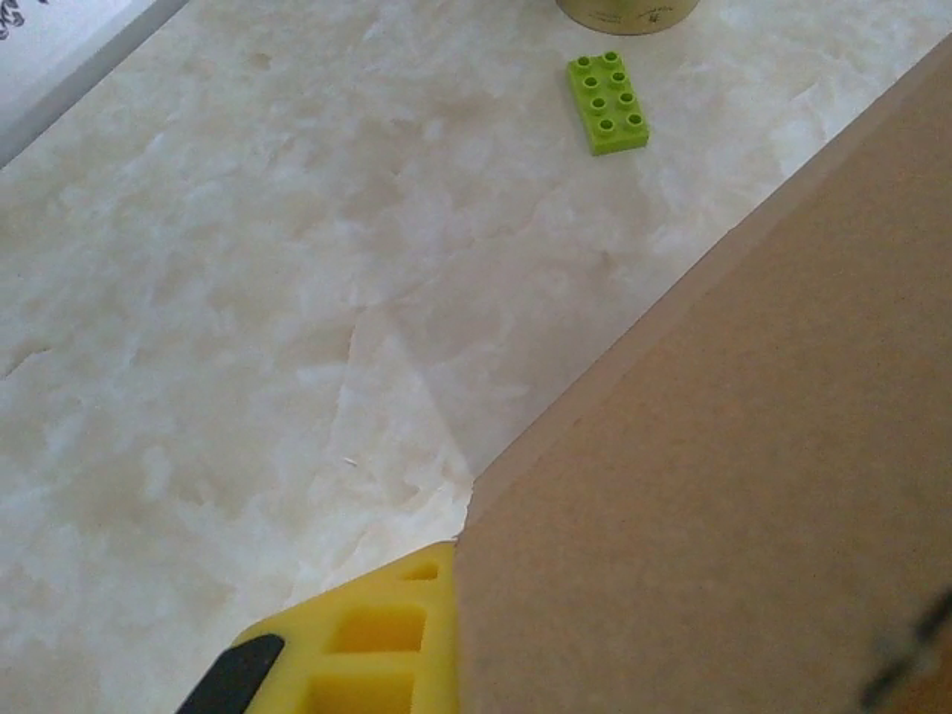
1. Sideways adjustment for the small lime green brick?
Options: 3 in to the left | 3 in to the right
3 in to the right
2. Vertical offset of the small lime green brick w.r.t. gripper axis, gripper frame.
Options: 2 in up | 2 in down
2 in up
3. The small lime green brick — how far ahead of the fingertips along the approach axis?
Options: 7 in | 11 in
11 in
